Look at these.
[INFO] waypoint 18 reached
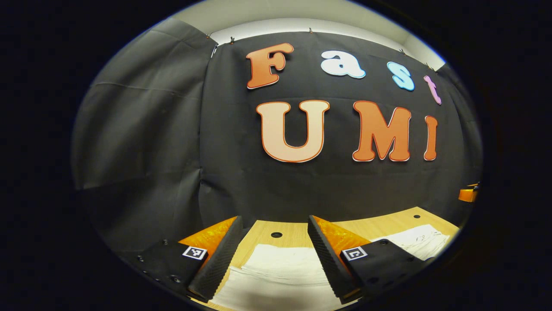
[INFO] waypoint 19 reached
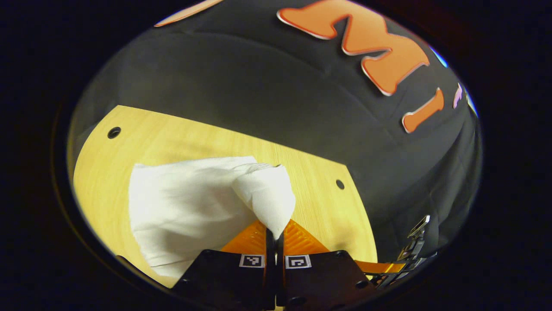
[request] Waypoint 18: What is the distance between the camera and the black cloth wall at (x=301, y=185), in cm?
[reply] approximately 68 cm
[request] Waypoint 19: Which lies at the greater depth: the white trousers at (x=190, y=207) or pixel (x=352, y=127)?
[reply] pixel (x=352, y=127)
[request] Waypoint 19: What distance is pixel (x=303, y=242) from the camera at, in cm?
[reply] approximately 9 cm
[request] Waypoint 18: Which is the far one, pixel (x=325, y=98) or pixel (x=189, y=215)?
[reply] pixel (x=325, y=98)
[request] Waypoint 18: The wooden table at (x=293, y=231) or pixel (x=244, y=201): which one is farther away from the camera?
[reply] pixel (x=244, y=201)
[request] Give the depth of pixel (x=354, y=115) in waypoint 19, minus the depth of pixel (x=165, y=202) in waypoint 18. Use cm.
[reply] -11 cm
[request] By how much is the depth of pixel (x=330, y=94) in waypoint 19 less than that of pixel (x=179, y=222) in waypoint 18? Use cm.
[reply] 19 cm
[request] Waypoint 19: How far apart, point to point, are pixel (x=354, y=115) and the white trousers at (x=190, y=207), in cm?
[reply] approximately 44 cm
